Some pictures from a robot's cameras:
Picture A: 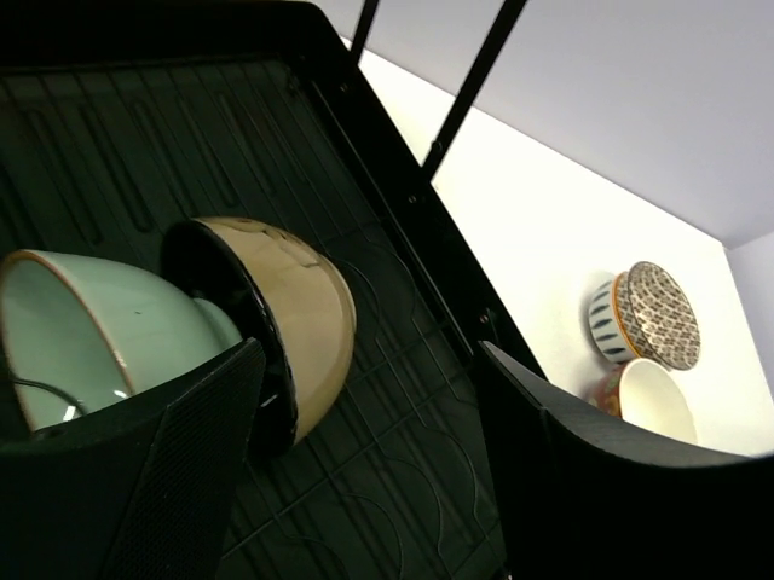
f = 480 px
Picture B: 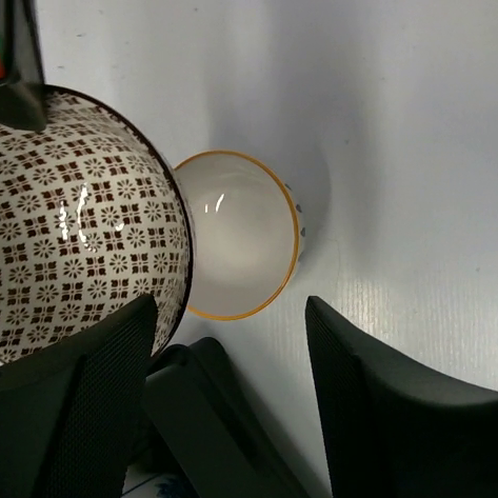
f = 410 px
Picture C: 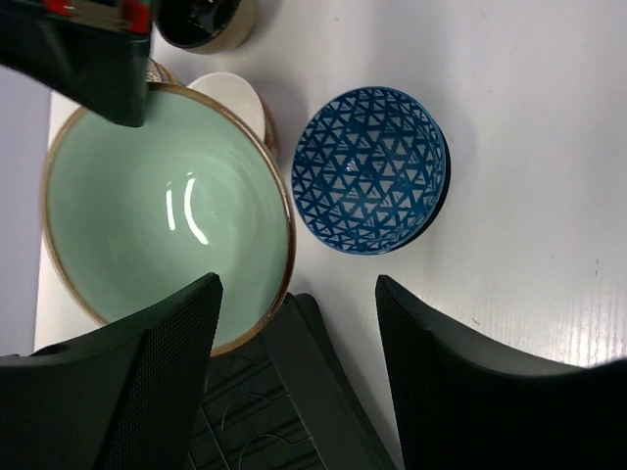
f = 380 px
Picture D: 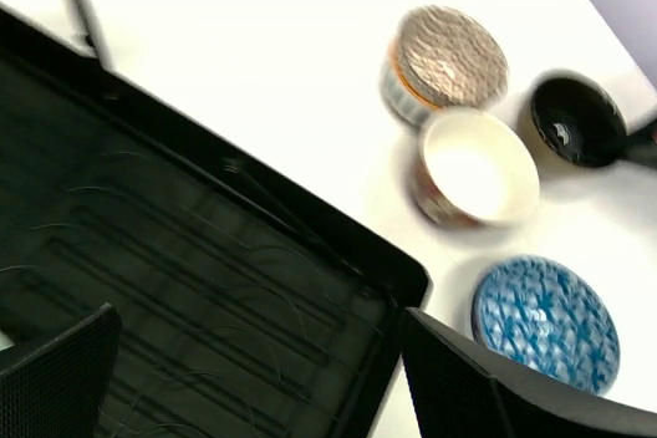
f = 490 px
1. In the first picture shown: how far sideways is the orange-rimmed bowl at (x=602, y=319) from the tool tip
right 9.0 inches
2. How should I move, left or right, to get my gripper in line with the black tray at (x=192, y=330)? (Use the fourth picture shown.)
left
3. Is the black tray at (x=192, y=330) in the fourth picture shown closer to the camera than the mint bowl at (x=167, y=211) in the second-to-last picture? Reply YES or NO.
NO
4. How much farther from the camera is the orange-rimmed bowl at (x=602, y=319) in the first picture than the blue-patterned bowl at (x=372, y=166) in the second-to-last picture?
6.8 inches
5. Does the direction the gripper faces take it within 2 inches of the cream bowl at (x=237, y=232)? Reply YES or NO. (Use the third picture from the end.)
NO
